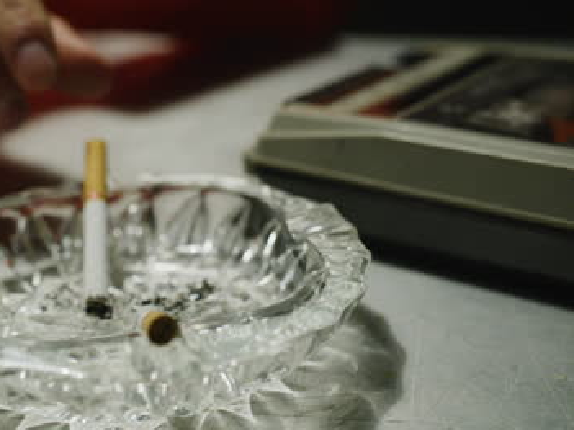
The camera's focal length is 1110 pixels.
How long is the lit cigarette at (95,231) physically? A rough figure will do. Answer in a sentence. From one end to the other, the lit cigarette at (95,231) is roughly 0.07 m.
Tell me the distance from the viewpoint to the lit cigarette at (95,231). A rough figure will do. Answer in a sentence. The estimated depth of the lit cigarette at (95,231) from the camera is 0.42 m.
